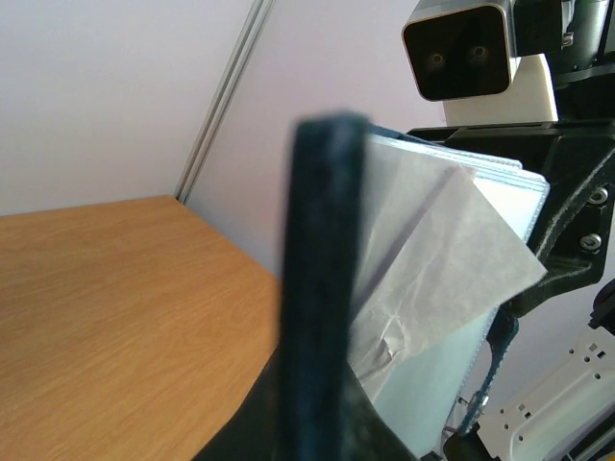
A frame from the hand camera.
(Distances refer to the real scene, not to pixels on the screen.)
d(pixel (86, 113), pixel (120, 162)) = 13.7 cm
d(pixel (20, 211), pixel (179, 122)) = 34.5 cm
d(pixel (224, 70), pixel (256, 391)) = 87.4 cm
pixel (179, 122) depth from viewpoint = 81.6 cm
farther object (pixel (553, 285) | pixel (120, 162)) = Pixel (120, 162)
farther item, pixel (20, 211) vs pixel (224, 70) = Pixel (224, 70)
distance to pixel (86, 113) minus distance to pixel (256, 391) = 55.3 cm
